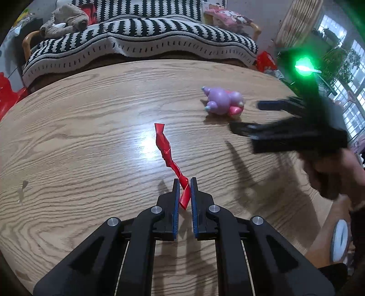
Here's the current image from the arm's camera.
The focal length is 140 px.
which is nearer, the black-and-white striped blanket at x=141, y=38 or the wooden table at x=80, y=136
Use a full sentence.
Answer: Looking at the black-and-white striped blanket at x=141, y=38 and the wooden table at x=80, y=136, the camera sits closer to the wooden table.
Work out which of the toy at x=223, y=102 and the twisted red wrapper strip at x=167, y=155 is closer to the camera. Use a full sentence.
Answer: Comparing how far the toy at x=223, y=102 and the twisted red wrapper strip at x=167, y=155 are from the camera, the nearer is the twisted red wrapper strip.
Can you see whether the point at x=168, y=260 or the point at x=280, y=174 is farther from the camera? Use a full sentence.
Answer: Of the point at x=168, y=260 and the point at x=280, y=174, the one sitting further away is the point at x=280, y=174.
